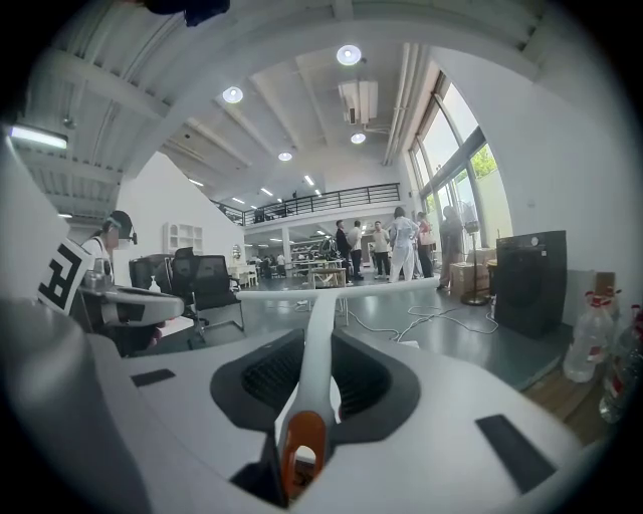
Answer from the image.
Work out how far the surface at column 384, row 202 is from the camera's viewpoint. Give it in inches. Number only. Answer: 203.0
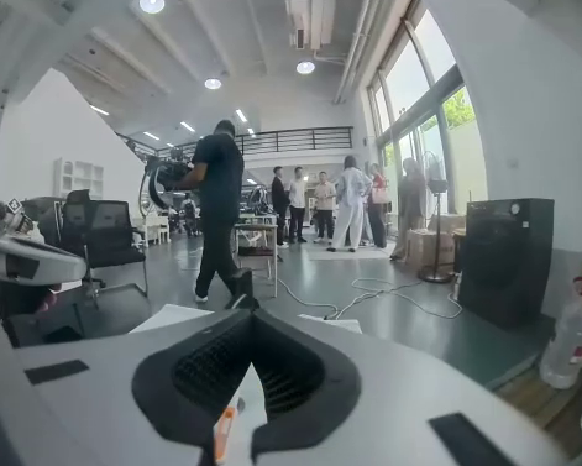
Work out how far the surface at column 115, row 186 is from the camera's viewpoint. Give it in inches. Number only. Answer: 119.6
